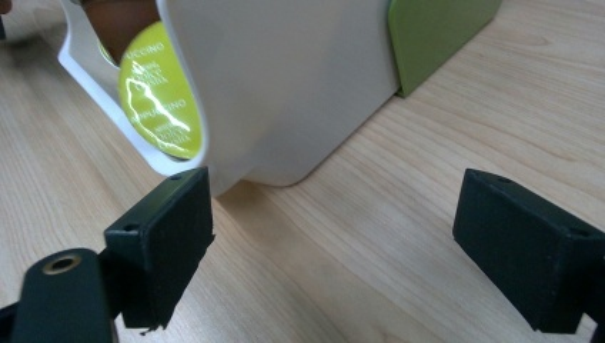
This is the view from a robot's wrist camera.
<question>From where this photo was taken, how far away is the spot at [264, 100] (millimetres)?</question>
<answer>Estimated at 107 millimetres.</answer>
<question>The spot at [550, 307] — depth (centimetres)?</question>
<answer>Its depth is about 6 centimetres.</answer>
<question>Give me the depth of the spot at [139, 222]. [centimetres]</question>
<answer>It's roughly 6 centimetres from the lens.</answer>
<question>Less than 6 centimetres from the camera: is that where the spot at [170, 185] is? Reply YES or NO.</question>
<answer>NO.</answer>
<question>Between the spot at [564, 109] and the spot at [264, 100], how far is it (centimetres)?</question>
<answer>It's about 18 centimetres.</answer>
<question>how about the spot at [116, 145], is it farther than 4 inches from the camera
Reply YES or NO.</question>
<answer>YES.</answer>
